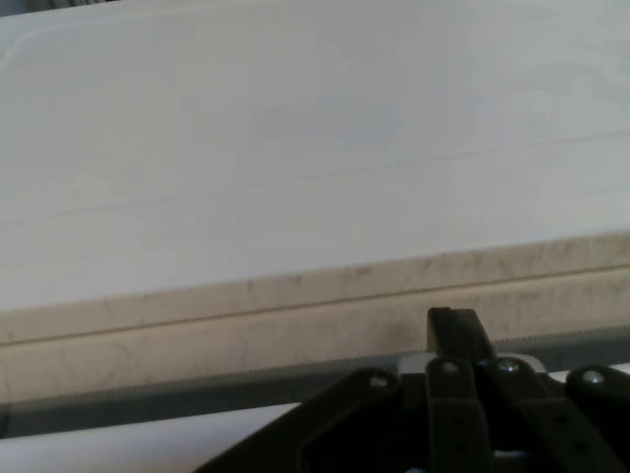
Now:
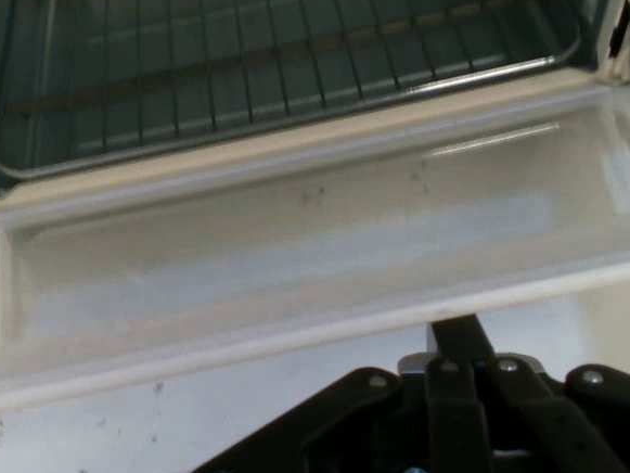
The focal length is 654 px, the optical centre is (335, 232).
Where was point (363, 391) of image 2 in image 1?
on the gripper
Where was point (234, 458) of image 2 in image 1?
on the gripper
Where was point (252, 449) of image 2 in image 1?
on the gripper
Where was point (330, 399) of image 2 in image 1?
on the gripper
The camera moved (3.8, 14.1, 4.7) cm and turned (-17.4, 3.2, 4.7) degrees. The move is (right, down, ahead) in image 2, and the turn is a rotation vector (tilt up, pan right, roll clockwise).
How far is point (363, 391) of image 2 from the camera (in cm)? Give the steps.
In image 1: it moves with the camera, so can't triangulate
Estimated depth ≈ 13.0 cm
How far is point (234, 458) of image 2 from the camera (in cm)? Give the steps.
In image 1: it moves with the camera, so can't triangulate
Estimated depth ≈ 11.0 cm
